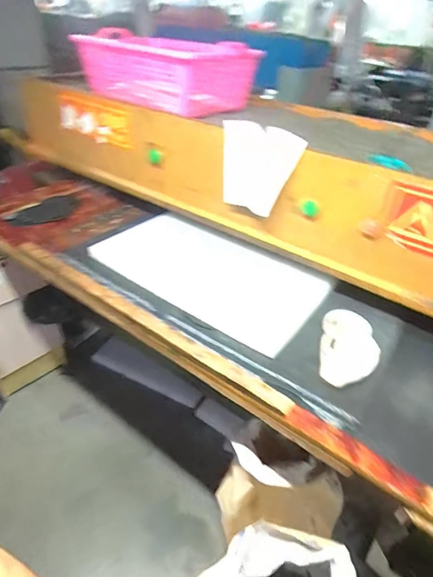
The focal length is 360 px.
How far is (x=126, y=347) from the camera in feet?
6.196

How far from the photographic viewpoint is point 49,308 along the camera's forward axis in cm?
147.6

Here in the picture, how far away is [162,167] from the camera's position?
1.192 metres

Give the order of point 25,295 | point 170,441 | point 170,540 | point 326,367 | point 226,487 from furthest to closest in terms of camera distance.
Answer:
point 170,441 → point 25,295 → point 170,540 → point 226,487 → point 326,367

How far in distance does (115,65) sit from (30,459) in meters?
1.427

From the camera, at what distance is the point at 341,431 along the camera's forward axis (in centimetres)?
66.6

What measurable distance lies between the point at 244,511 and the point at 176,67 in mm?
1211

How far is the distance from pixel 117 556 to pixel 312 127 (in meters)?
1.566

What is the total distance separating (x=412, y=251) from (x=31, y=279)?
4.182ft

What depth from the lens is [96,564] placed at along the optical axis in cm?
119.5

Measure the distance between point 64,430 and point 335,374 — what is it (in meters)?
1.265

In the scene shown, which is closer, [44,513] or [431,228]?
[431,228]

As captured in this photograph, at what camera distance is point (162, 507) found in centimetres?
136.2

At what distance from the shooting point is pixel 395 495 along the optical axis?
0.586 meters

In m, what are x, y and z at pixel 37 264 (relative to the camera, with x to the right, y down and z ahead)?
(-0.512, -0.069, 1.044)

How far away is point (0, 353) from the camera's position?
5.074 ft

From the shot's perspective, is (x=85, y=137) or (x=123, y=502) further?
(x=123, y=502)

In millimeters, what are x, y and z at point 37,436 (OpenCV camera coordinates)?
(-731, 603, 1504)

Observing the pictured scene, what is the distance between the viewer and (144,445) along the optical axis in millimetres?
1542

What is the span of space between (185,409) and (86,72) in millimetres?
1398

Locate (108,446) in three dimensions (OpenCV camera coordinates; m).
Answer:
(-0.443, 0.648, 1.515)

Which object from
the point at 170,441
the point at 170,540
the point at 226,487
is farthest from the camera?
the point at 170,441

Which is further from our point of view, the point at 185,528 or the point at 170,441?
the point at 170,441
